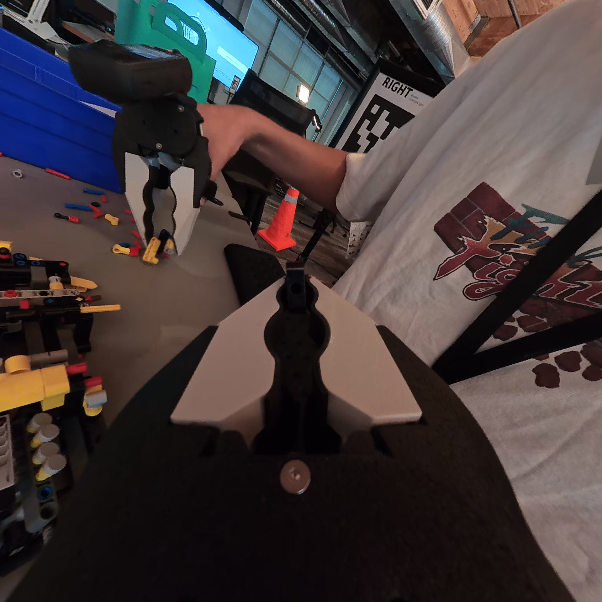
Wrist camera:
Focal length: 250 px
Estimate the distance between the camera and the point at (x=519, y=161). In mm, please. Number only.
211
At what distance from the camera does the point at (x=227, y=402) appear, in mm? Number only.
68
How much distance lies between the point at (x=442, y=343) and the point at (x=519, y=161), point to point, in mm? Number only.
165
Say the depth of the point at (x=114, y=428). In mm, please. Number only.
62
Tell me the distance from the viewpoint to the point at (x=249, y=375). In mm, please. Number only.
75
Along the optical axis, what's the offset from the point at (x=278, y=296) to the point at (x=442, y=343), in mm? Number only.
113
